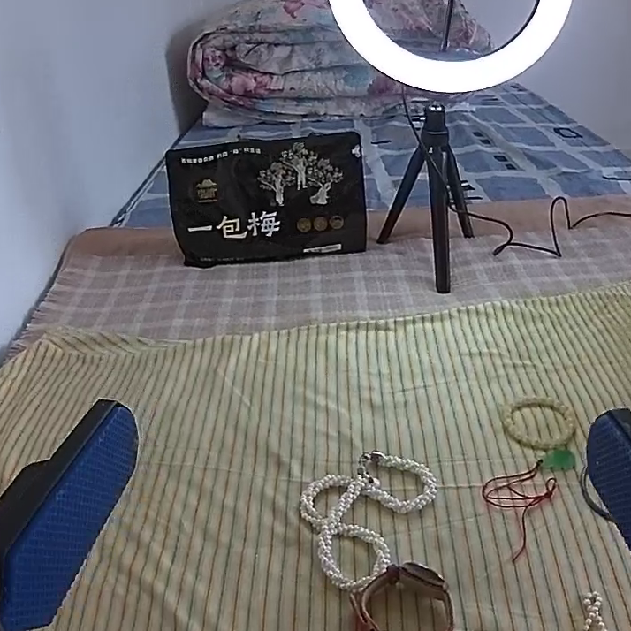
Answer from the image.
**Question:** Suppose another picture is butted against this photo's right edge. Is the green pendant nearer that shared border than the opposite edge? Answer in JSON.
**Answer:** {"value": "yes"}

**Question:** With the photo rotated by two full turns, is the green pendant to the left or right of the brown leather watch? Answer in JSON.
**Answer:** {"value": "right"}

